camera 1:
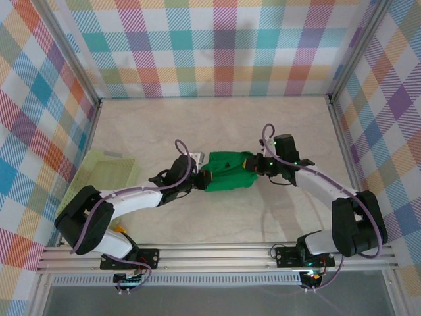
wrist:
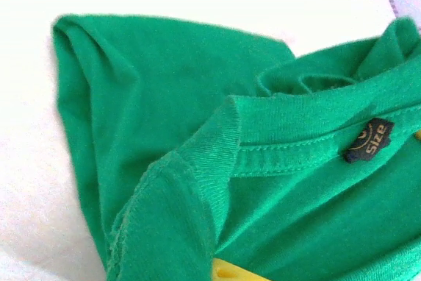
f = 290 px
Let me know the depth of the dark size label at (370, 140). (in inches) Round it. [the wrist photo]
4

